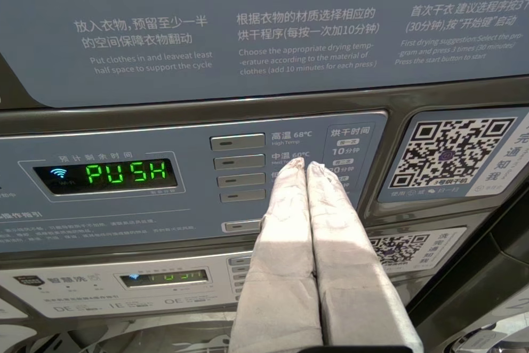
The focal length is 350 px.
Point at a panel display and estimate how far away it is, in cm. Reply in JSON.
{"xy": [126, 173], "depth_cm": 19.0}
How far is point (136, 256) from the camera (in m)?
0.26
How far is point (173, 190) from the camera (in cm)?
20.6
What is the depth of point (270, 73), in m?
0.16
